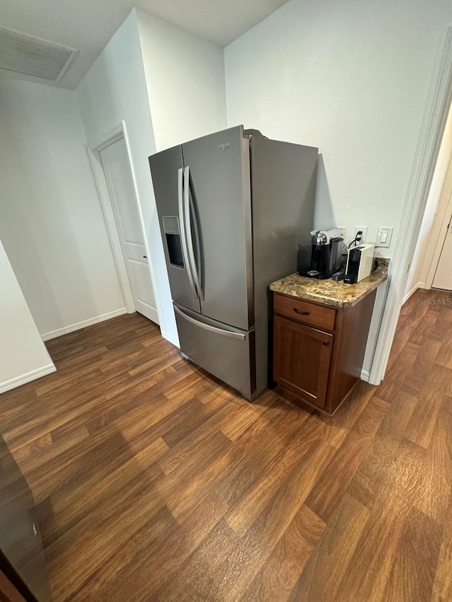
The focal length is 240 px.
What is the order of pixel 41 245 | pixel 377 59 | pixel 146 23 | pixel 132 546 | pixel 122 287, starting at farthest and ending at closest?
pixel 122 287 > pixel 41 245 > pixel 146 23 > pixel 377 59 > pixel 132 546

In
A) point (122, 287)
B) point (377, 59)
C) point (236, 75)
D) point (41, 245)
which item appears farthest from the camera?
point (122, 287)

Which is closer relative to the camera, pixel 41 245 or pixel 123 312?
pixel 41 245

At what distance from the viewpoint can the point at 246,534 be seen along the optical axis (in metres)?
1.11

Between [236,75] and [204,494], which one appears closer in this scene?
[204,494]

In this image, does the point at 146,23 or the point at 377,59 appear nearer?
the point at 377,59

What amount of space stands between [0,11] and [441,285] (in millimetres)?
5052

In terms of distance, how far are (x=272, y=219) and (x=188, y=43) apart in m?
1.65

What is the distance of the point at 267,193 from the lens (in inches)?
53.8

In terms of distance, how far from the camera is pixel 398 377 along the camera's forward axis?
1952mm

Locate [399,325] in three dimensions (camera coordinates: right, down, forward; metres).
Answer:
(1.89, 0.27, 2.63)

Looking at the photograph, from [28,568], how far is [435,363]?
2.77m

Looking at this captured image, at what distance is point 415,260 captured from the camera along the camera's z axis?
9.58ft

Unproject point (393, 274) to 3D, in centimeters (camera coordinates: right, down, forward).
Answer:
(108, -17, 157)

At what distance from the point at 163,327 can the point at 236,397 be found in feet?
4.14

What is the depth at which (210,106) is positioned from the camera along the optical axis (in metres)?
2.08

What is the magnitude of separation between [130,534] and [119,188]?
292cm

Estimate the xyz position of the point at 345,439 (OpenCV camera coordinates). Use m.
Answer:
(0.74, 0.86, 1.50)

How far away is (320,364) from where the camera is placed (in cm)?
147

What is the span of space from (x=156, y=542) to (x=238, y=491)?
0.43m

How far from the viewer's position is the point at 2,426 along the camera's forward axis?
1.75m

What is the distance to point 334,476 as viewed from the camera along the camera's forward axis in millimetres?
1307

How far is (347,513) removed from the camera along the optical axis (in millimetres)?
1157
